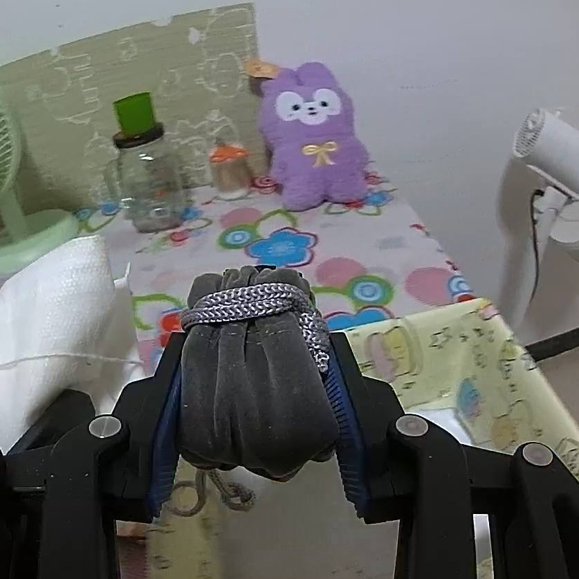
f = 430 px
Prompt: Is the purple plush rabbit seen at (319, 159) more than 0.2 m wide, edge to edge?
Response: no

